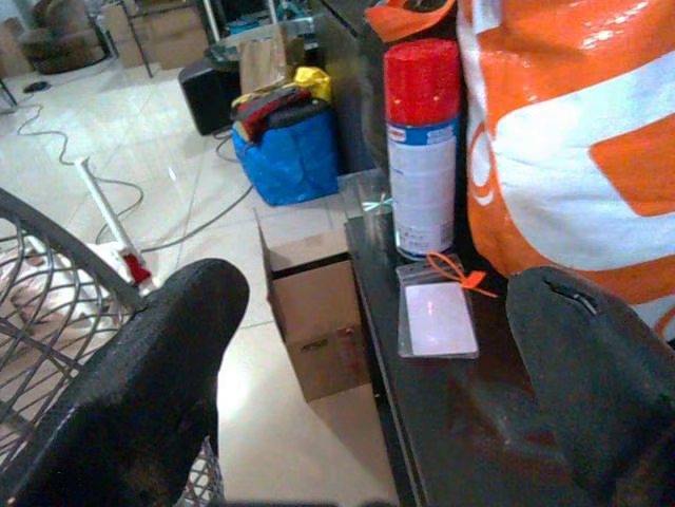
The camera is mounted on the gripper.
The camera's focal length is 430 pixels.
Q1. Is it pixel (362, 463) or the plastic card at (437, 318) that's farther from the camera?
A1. Pixel (362, 463).

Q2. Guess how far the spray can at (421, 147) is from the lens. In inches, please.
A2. 14.2 inches.

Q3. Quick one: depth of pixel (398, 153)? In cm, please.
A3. 37.2 centimetres.

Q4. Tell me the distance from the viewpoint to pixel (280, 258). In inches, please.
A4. 40.5 inches.

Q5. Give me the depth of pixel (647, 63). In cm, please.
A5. 21.9 centimetres.

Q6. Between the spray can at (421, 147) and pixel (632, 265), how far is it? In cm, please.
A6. 18.0 centimetres.

